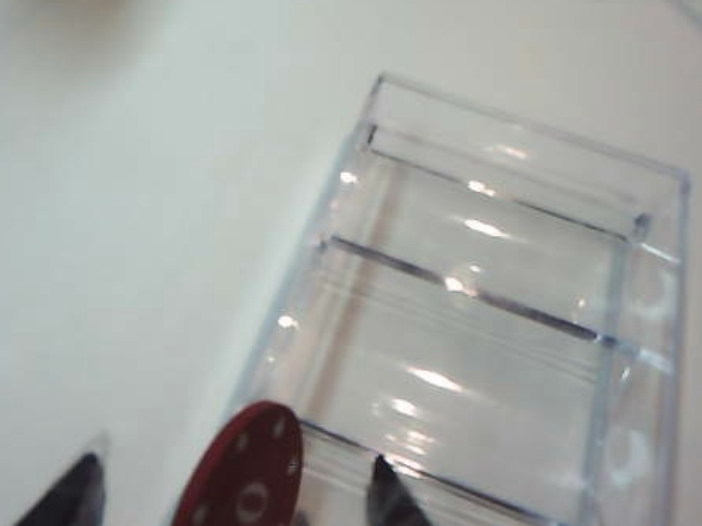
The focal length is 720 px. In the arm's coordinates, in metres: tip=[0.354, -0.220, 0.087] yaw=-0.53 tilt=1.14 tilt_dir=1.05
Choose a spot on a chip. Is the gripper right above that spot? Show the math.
Chip: at (243, 504)
Going straight down, the gripper lands at: (242, 516)
Offset right in the picture ≈ -0.001 m
Offset up in the picture ≈ 0.003 m
Picture right, in the arm's axes = (cos(yaw), sin(yaw)) = (cos(-0.53), sin(-0.53)) = (0.863, -0.506)
Picture up, in the arm's axes = (-sin(yaw), cos(yaw)) = (0.506, 0.863)
Move = offset right × picture right + offset up × picture up = -0.001 × (0.863, -0.506) + 0.003 × (0.506, 0.863) = (0.001, 0.003) m
Target = tip + move = (0.354, -0.220) + (0.001, 0.003) = (0.355, -0.217) m
Length of the move = √(0.001² + 0.003²) = 0.003 m
Lined up (within 0.02 m)? 0.003 < 0.02, so yes
